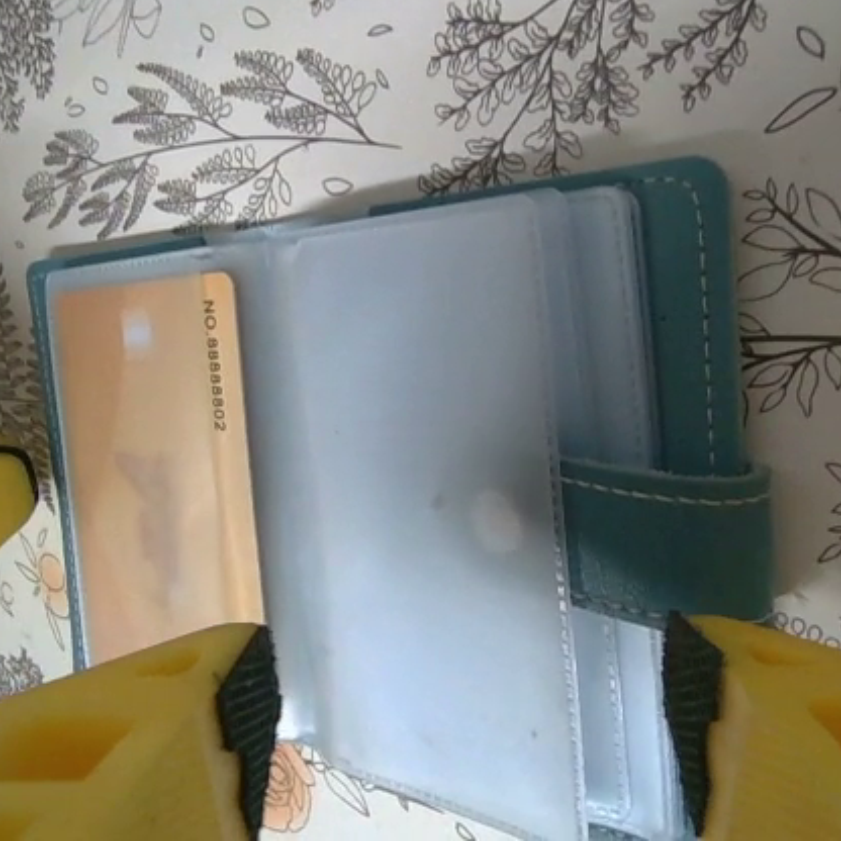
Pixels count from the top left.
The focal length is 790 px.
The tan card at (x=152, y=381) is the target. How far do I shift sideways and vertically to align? The offset is 62 mm left and 0 mm up.
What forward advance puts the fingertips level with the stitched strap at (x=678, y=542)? Close to 15 mm.
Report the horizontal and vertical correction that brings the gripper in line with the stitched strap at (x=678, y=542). 28 mm right and 5 mm up.
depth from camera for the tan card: Looks like 157 mm.
